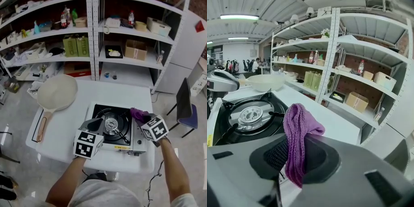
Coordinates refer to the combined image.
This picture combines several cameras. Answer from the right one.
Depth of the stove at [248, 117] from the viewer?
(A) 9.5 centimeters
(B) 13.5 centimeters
B

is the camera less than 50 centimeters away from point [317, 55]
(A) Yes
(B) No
B

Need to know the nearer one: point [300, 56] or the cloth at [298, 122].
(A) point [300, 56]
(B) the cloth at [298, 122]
B

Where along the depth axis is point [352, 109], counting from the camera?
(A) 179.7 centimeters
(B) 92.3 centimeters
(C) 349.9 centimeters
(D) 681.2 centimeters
B

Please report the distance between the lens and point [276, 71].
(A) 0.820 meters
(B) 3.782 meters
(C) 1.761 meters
C

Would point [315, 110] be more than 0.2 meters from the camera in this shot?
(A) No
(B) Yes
B

